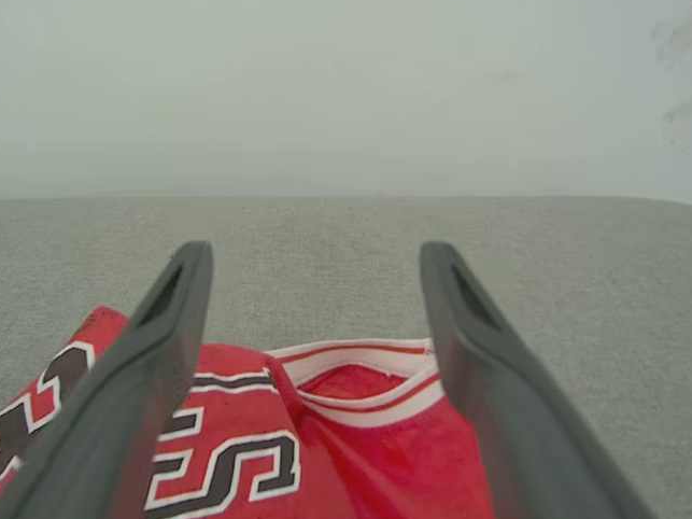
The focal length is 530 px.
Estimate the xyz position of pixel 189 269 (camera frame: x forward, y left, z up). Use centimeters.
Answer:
(9.6, 2.9, -0.2)

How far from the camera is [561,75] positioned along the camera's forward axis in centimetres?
59.3

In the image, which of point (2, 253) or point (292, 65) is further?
point (292, 65)

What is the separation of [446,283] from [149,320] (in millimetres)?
51

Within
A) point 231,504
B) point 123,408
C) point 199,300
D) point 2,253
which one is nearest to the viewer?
point 123,408

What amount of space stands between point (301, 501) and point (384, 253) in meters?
0.23

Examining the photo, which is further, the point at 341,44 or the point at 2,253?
the point at 341,44

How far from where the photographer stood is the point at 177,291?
91 mm

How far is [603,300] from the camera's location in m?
0.37

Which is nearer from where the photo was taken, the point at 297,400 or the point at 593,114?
the point at 297,400

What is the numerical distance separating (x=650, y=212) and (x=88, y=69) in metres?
0.61

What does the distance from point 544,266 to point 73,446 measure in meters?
0.38

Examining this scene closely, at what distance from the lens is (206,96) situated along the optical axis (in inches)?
23.78

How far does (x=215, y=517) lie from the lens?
0.592 feet

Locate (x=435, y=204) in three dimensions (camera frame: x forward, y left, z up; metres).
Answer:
(0.482, -0.080, 0.051)

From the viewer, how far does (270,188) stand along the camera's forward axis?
0.67 metres

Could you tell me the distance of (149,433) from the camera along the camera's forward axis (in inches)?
2.93

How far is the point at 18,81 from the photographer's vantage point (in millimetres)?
593

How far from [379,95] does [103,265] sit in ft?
1.20

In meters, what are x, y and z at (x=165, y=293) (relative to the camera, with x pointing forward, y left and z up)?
(0.091, 0.032, -0.006)

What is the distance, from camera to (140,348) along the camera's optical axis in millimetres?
79

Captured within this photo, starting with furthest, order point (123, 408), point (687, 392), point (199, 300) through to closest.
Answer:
point (687, 392)
point (199, 300)
point (123, 408)

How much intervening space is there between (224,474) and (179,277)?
4.72 inches
